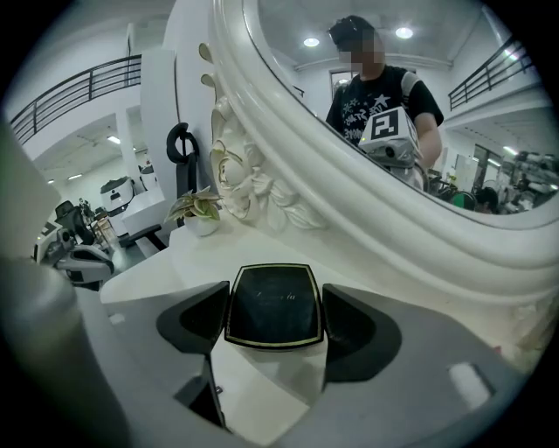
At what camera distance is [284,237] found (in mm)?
175

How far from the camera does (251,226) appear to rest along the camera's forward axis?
22.4 centimetres

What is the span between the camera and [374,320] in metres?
0.050

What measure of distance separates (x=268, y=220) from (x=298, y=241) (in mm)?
51

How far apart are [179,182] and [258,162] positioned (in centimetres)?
66.8

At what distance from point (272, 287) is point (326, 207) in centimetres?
7.7

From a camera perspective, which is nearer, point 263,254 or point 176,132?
point 263,254

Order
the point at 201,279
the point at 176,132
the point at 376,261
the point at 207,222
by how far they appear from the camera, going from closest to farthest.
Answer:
the point at 376,261
the point at 201,279
the point at 207,222
the point at 176,132

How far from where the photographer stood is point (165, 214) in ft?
2.714

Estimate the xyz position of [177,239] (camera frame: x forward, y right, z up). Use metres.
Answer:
(0.216, -0.191, -0.036)

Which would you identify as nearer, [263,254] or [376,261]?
[376,261]

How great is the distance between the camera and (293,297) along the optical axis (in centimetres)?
9.7

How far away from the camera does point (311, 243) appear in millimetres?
147

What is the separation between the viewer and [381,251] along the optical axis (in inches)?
3.19

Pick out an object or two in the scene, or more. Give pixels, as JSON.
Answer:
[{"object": "black square compact", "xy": [272, 304]}]

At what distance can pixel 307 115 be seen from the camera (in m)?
0.088

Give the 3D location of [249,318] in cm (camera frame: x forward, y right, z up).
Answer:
(8.4, -2.1, -7.3)

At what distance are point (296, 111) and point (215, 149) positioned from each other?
0.164 meters
